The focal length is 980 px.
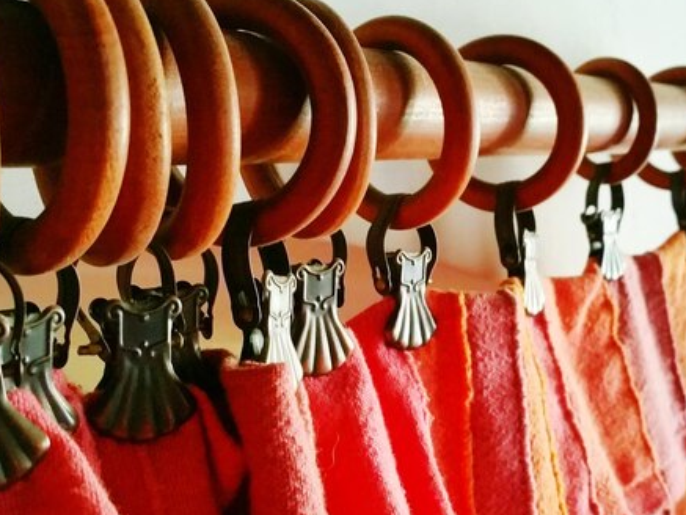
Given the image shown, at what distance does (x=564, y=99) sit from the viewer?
0.39m

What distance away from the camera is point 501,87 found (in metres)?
0.37

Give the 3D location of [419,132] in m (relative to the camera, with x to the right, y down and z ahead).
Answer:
(0.03, -0.04, 0.32)

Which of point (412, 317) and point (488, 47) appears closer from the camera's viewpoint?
point (412, 317)

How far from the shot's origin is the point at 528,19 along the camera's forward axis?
2.07 feet

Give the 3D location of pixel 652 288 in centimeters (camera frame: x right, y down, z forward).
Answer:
(16, 2, 51)

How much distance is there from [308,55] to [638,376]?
11.7 inches

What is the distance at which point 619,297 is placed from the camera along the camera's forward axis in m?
0.47

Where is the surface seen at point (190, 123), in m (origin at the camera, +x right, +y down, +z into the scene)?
(-0.03, -0.03, 0.22)

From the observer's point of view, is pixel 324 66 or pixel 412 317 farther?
pixel 412 317

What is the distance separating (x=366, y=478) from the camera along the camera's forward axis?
278 millimetres

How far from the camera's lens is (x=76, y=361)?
39 centimetres

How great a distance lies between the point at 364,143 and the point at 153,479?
0.10 m

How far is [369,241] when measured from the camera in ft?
1.04

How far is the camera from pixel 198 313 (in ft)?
0.85

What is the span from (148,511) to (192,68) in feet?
0.35

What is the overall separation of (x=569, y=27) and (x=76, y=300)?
51cm

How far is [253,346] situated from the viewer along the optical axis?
0.26 m

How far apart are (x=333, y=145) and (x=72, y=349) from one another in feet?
0.59

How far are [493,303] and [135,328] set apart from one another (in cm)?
16

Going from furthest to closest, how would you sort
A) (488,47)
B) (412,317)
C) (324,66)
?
(488,47) → (412,317) → (324,66)

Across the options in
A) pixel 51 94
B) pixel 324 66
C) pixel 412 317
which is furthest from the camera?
pixel 412 317

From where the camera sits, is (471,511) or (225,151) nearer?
(225,151)
